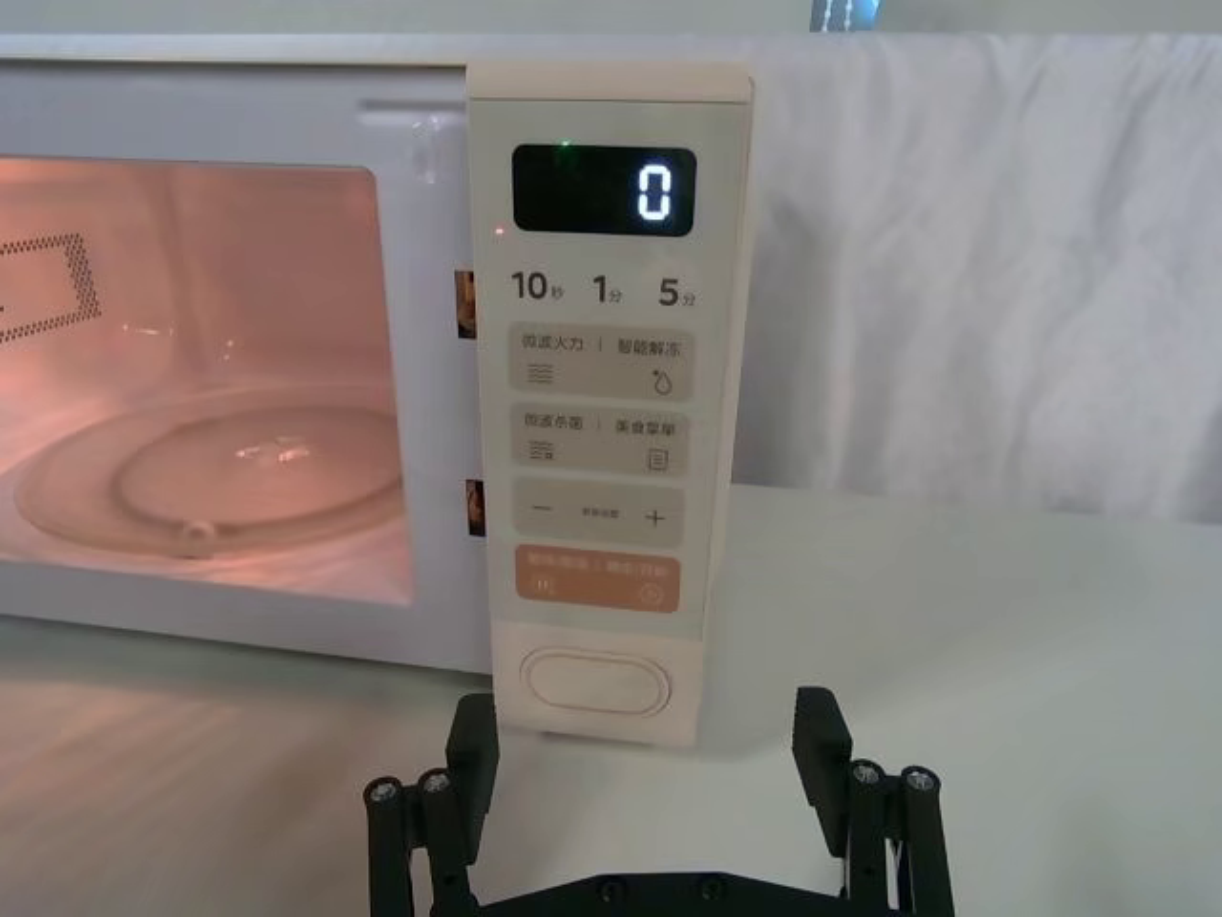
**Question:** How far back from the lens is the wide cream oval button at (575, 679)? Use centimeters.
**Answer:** 28.7

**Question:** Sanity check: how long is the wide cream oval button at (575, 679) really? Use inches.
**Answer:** 2.2

